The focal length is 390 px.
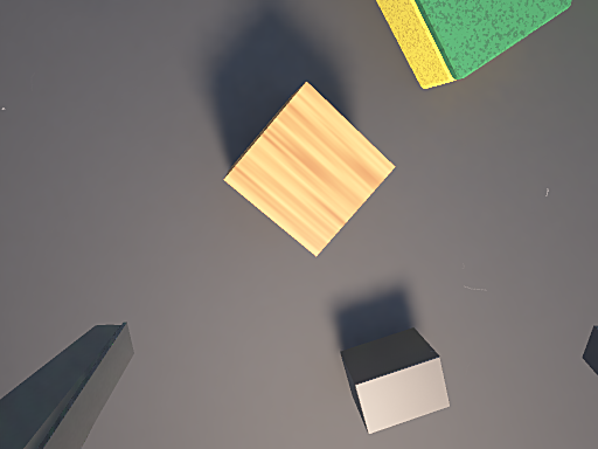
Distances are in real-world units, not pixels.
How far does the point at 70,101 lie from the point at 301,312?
0.159 meters

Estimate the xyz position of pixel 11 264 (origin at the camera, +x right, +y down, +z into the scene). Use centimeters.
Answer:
(-14.5, 2.0, 19.8)

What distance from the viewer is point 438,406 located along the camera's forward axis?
0.211 meters

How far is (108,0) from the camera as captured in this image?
0.589 feet

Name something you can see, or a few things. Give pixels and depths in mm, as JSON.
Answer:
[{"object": "block", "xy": [308, 170], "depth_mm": 158}]

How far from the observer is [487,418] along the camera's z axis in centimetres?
25.8

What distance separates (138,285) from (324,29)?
162 millimetres

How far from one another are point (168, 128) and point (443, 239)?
16.1 centimetres

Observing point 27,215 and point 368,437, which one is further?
point 368,437

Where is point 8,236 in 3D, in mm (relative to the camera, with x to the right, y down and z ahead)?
(-144, 6, 195)

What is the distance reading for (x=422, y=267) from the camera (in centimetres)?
22.9

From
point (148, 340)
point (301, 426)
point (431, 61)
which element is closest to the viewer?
point (431, 61)

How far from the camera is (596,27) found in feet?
0.698

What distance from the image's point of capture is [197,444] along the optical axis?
23.3 centimetres

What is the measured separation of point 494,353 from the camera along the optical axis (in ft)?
0.814

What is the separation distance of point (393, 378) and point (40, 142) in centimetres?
21.0

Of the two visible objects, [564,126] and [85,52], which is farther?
[564,126]

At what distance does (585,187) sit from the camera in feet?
0.762
